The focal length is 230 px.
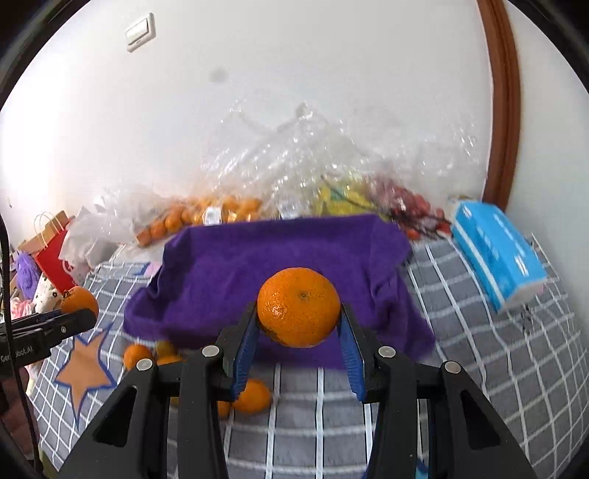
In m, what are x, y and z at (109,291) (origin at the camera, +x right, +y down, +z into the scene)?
(-0.366, 0.078, 0.322)

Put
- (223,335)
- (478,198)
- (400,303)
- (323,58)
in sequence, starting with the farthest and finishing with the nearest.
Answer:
1. (478,198)
2. (323,58)
3. (400,303)
4. (223,335)

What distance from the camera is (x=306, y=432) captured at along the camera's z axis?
15.2 centimetres

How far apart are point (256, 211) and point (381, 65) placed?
1.246 ft

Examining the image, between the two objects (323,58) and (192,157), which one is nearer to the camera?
(323,58)

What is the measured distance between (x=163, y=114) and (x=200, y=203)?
23.6 centimetres

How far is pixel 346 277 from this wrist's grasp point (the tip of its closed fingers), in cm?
16.5

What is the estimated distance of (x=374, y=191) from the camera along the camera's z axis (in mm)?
352

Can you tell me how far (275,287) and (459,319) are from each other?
0.724 feet

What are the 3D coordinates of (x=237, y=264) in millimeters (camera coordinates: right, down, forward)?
(-92, 21, 334)

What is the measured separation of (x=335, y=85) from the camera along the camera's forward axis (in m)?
0.339

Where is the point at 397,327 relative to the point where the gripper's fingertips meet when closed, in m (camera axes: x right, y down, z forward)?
(0.091, 0.035, 0.061)

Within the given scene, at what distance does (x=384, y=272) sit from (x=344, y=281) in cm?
5.6

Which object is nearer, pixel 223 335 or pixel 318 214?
pixel 223 335

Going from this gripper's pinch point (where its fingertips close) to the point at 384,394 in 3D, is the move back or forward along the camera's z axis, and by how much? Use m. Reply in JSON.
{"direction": "back", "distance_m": 0.072}

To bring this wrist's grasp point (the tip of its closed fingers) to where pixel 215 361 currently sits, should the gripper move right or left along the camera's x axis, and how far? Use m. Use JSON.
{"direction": "left", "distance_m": 0.030}

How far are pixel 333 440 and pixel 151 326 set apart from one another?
23.4 cm

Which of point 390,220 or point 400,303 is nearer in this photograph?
point 400,303

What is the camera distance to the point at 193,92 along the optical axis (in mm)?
349

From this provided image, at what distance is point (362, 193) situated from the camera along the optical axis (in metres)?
0.353

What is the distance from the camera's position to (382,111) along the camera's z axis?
0.360 meters

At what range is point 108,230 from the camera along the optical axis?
31.7 centimetres

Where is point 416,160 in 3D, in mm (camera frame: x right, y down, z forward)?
(240, -184, 391)

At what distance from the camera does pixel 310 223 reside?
343 mm

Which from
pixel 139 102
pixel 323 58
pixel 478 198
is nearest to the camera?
pixel 323 58

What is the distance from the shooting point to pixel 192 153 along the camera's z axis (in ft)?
1.434

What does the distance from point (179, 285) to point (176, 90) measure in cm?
40.4
